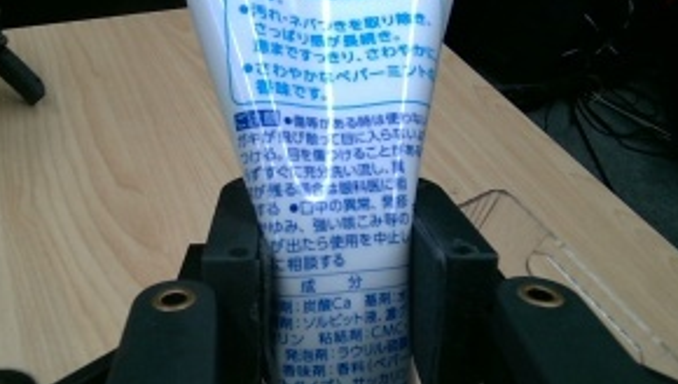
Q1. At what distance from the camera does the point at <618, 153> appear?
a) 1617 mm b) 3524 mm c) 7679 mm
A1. a)

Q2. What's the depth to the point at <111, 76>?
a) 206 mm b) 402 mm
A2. b)

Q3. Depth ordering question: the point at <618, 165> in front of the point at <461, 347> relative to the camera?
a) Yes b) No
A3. b)

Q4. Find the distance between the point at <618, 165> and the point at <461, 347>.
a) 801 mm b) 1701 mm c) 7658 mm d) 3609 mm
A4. b)

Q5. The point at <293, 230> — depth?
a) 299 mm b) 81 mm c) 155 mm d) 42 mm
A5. b)

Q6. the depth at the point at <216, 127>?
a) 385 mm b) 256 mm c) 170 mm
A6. a)

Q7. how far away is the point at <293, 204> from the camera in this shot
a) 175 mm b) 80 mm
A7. b)

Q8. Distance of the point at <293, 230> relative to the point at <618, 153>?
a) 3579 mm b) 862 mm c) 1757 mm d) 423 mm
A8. c)

